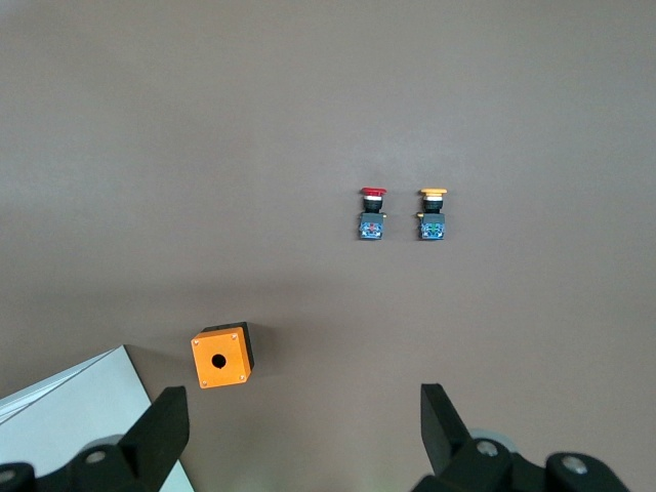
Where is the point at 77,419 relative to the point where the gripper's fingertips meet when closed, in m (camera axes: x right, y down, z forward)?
(-0.306, 0.156, 0.328)

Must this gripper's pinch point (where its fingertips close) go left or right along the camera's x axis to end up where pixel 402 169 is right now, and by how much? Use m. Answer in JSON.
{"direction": "right", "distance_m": 0.123}

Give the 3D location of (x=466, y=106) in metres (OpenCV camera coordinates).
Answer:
(0.210, -0.218, 0.607)

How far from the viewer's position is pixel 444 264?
632mm

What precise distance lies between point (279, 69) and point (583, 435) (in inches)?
30.46

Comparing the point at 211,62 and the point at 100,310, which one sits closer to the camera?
the point at 211,62

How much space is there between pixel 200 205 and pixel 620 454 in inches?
31.74

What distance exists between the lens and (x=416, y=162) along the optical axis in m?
0.617

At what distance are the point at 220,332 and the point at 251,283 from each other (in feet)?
0.296

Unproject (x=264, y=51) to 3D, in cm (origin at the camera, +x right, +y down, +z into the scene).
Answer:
(-10.0, -30.0, 60.5)

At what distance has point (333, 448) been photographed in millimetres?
666

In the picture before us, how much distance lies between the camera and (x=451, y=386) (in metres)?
0.651

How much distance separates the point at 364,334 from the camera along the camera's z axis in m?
0.646

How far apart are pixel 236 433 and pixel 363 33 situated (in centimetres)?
67.5

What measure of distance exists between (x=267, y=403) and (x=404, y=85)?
556 mm

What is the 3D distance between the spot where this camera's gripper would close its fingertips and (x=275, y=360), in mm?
510

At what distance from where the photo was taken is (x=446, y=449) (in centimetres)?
11.6

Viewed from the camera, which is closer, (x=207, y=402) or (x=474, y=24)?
(x=474, y=24)

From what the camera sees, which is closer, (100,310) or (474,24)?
(474,24)

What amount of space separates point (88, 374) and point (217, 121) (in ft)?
1.353

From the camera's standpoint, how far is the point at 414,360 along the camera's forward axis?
64.8cm

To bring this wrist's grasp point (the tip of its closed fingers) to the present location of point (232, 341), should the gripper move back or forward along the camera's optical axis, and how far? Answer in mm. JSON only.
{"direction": "forward", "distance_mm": 423}

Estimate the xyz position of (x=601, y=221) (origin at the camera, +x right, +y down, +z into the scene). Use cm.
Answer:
(42.8, -4.1, 62.0)

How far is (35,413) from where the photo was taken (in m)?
0.439

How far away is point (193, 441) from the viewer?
0.668 m
